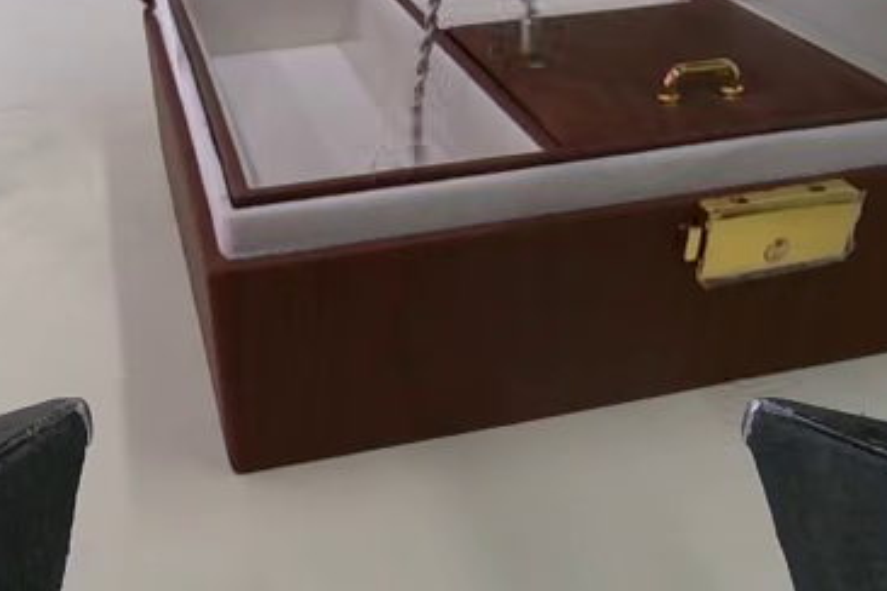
**Question:** Taking max over x of the image's centre point and the gold clasp located at (x=791, y=228), which would be picked, the object or the centre?
**Answer:** the object

**Question:** Turning the image 90 degrees counterclockwise, in which half would the gold clasp located at (x=791, y=228) land, bottom or top?
**Answer:** top

